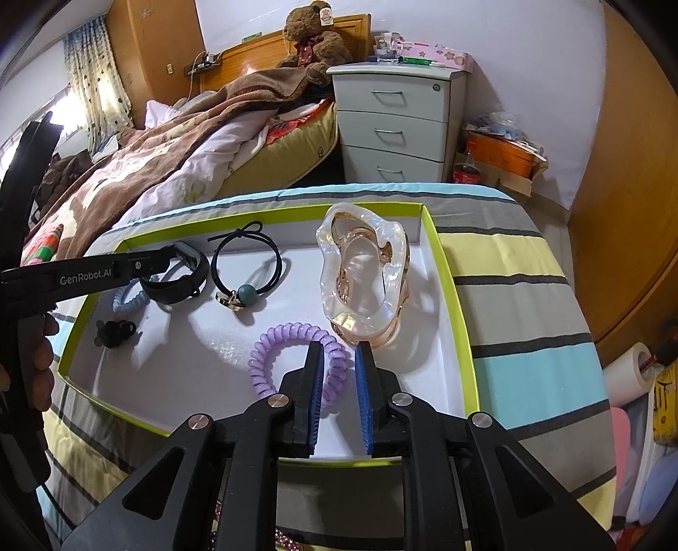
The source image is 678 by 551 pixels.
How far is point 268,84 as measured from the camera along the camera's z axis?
2.411 ft

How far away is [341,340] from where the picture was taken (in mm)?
141

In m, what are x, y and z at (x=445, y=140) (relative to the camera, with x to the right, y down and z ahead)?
(0.334, -0.445, 0.661)

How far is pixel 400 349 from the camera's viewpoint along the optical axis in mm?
136

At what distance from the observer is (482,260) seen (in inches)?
6.66

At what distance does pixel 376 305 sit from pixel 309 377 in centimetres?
7.7

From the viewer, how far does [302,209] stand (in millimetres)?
174

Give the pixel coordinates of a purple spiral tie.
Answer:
(288, 339)

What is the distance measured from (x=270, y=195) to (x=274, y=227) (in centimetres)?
8.4

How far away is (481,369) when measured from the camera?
0.123 m

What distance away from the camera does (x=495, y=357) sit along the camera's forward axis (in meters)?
0.125

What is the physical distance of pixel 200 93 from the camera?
4.634ft

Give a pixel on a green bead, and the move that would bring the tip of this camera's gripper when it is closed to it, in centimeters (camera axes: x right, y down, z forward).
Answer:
[246,293], offset (-5.7, -3.2, 2.7)

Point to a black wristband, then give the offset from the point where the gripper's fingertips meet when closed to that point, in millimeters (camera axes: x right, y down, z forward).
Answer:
[178,288], offset (-112, -34, 30)

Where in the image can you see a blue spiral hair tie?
[131,301]

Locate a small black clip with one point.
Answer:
(112, 333)

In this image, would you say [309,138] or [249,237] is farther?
[309,138]

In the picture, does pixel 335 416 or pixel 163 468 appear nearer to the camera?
pixel 163 468

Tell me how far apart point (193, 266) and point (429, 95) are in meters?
0.759

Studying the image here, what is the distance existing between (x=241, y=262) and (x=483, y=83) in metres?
1.191

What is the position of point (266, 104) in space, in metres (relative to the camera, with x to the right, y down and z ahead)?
(-0.228, -0.592, 0.681)

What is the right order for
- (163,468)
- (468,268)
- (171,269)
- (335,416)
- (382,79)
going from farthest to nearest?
(382,79) > (171,269) > (468,268) > (335,416) > (163,468)
